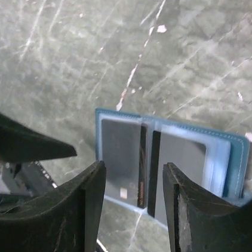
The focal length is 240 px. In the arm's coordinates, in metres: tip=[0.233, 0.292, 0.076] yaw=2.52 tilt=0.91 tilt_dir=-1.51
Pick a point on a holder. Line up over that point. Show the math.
Holder: at (237, 155)
Going straight down, the gripper lands at: (181, 146)
Gap right in the image: about 0.043 m
Gap up in the image: about -0.001 m
Image right, in the arm's axes = (cos(yaw), sin(yaw)) = (cos(2.52), sin(2.52)) = (-0.813, 0.582)
Image up, in the arm's axes = (-sin(yaw), cos(yaw)) = (-0.582, -0.813)
Move = gap right * image right + gap up * image up = 0.043 * (-0.813, 0.582) + (-0.001) * (-0.582, -0.813) = (-0.034, 0.026) m
Target = tip + move = (0.233, 0.292) + (-0.034, 0.026) = (0.199, 0.318) m
Length of the move = sqrt((-0.034)^2 + 0.026^2) = 0.043 m
Lined up before moving (within 0.02 m)? 0.043 >= 0.02, so no
